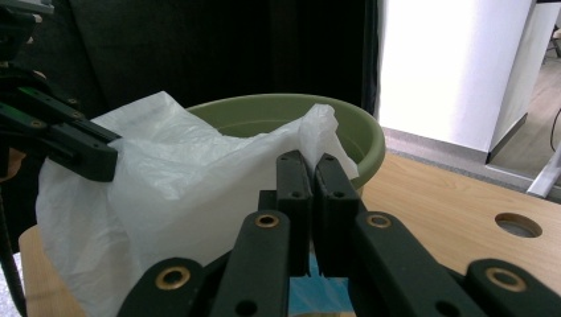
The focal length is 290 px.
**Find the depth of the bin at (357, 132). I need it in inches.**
10.2 in

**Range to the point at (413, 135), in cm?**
181.6 cm

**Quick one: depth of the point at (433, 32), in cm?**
150.7 cm

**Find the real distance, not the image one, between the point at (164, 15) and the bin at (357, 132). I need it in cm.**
115.4 cm

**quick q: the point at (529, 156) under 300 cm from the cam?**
Yep

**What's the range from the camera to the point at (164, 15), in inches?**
44.5 in

